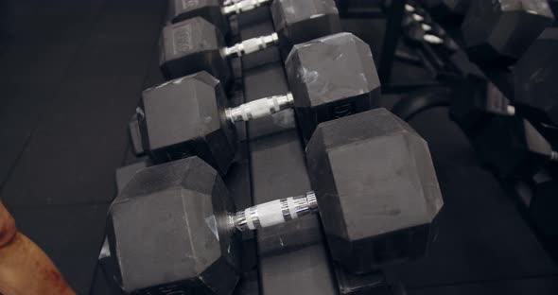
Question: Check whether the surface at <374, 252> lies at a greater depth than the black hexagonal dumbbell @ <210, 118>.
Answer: No.

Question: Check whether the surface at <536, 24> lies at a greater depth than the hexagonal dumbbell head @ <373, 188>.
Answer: Yes.

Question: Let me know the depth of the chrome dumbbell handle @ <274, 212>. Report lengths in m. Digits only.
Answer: 0.683

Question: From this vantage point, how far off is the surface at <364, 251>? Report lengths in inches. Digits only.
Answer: 24.0

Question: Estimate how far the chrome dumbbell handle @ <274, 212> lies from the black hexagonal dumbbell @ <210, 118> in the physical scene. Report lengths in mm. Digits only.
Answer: 194

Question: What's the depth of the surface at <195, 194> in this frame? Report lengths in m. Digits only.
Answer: 0.657

